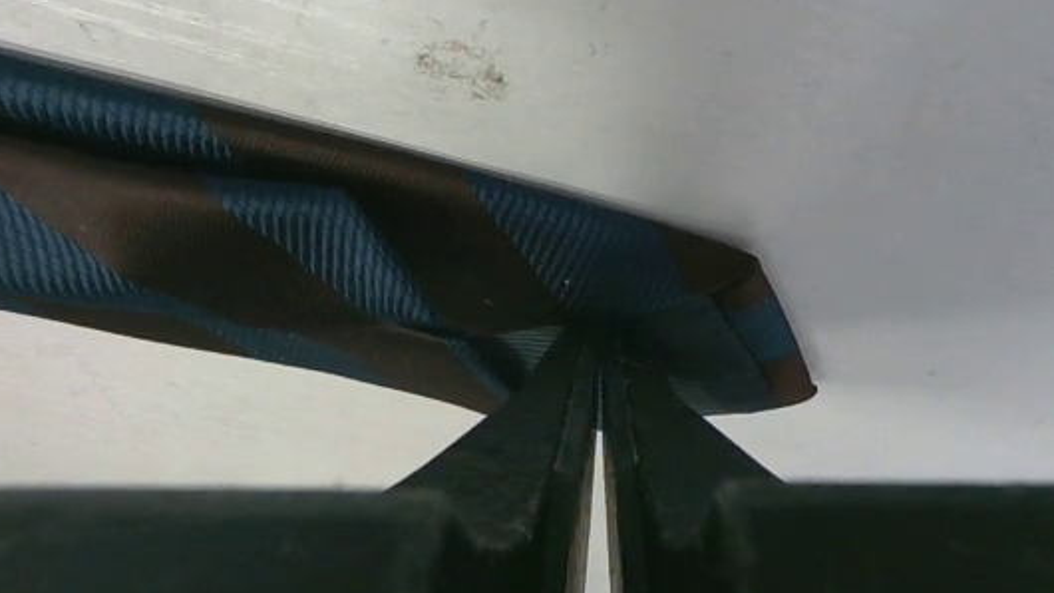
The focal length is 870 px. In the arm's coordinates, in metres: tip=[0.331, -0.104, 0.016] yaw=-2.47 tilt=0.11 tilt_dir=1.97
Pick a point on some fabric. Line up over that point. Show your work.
Fabric: at (14, 184)
Going straight down, the gripper lands at: (596, 330)
Offset right in the image ≈ -0.073 m
Offset up in the image ≈ 0.046 m
Image right, in the arm's axes = (cos(yaw), sin(yaw)) = (cos(-2.47), sin(-2.47)) = (-0.783, -0.622)
Image up, in the arm's axes = (-sin(yaw), cos(yaw)) = (0.622, -0.783)
Move = offset right · image right + offset up · image up = -0.073 · (-0.783, -0.622) + 0.046 · (0.622, -0.783) = (0.086, 0.009) m
Target = tip + move = (0.331, -0.104) + (0.086, 0.009) = (0.417, -0.095) m
Length of the move = √(0.086² + 0.009²) = 0.086 m
Lined up to begin with (within 0.02 m)? 0.086 ≥ 0.02, so no
